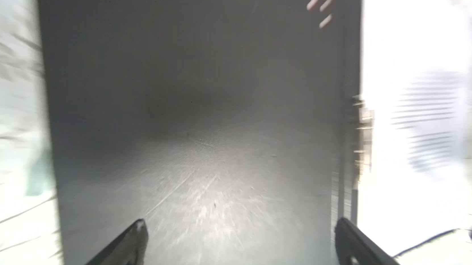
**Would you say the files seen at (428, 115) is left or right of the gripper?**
right

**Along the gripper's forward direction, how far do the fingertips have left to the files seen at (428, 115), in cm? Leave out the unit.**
17.3

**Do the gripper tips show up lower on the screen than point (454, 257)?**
no

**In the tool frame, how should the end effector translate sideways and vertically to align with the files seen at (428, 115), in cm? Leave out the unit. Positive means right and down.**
26.1, 2.4

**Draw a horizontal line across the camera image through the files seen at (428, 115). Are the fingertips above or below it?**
below

